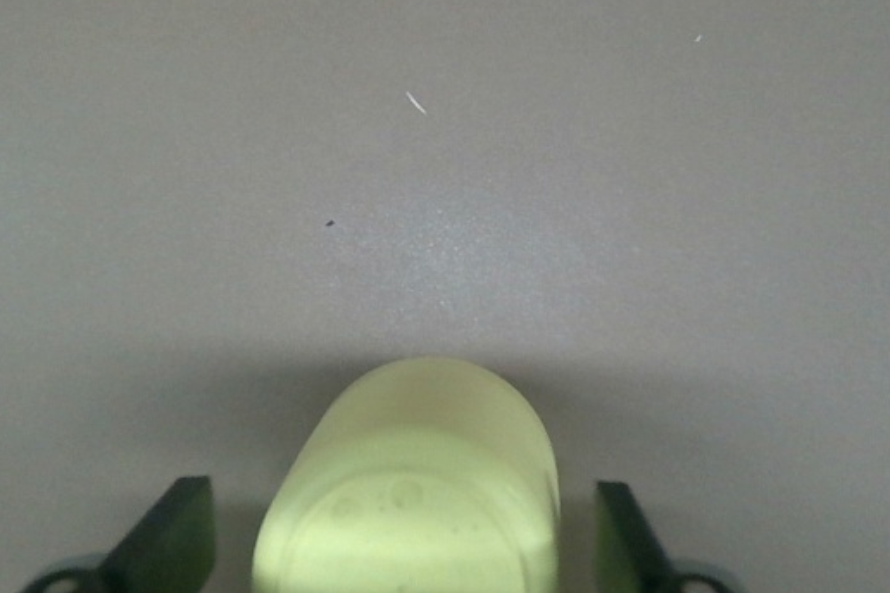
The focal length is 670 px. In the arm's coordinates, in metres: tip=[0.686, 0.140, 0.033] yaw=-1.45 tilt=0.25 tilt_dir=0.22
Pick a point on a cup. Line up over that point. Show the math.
Cup: at (409, 523)
Spot straight below the gripper: (410, 500)
Error right in the picture ≈ 0.004 m
Error up in the picture ≈ 0.007 m, after correcting for the viewing angle (in raw pixels, the point is below the landing spot)
Picture right, in the arm's axes = (cos(yaw), sin(yaw)) = (cos(-1.45), sin(-1.45)) = (0.121, -0.993)
Picture up, in the arm's axes = (-sin(yaw), cos(yaw)) = (0.993, 0.121)
Move = error right × picture right + error up × picture up = 0.004 × (0.121, -0.993) + 0.007 × (0.993, 0.121) = (0.007, -0.003) m
New position = tip + move = (0.686, 0.140) + (0.007, -0.003) = (0.693, 0.137) m
Length of the move = √(0.007² + (-0.003)²) = 0.008 m
Lined up before the move (within 0.02 m)? 0.008 < 0.02, so yes
